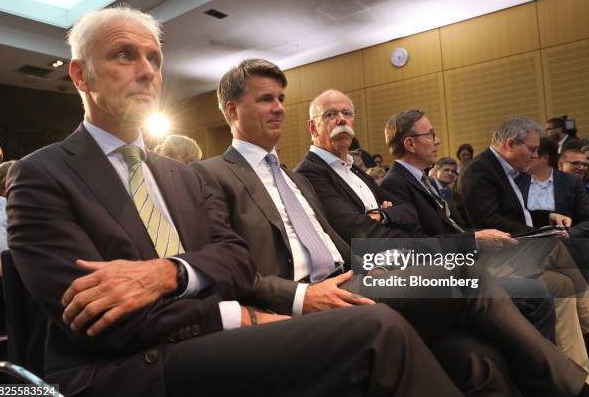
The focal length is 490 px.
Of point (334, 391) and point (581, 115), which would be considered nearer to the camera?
point (334, 391)

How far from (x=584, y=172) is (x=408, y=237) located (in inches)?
102

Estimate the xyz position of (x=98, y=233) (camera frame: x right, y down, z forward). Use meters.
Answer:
(-0.43, 0.08, 1.09)

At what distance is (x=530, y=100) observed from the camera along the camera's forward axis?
6.59 meters

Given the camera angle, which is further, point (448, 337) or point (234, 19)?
point (234, 19)

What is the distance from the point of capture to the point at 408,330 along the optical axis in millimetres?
928

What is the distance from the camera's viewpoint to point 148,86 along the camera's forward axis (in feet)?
4.41

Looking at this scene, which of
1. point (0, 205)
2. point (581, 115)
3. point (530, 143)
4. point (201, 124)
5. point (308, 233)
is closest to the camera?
point (308, 233)

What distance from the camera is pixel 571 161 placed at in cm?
386

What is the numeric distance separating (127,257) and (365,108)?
7.27 meters

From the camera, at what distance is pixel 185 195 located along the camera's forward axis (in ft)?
4.35

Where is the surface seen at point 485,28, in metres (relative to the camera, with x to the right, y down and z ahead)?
(2.66, -2.37, 6.86)

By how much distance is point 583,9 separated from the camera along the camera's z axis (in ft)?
20.3

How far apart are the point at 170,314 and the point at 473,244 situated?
1435mm

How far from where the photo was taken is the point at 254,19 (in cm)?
663

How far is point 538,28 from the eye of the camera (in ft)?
21.3

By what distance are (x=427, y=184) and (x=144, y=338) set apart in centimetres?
190

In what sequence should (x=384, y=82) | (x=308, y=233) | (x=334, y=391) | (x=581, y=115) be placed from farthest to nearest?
1. (x=384, y=82)
2. (x=581, y=115)
3. (x=308, y=233)
4. (x=334, y=391)

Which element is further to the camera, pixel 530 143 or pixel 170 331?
pixel 530 143

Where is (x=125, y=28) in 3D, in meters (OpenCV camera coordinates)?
(-0.46, -0.46, 1.33)

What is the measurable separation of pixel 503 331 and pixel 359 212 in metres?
0.87

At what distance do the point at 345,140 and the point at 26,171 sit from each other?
1620mm

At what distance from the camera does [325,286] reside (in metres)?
1.34
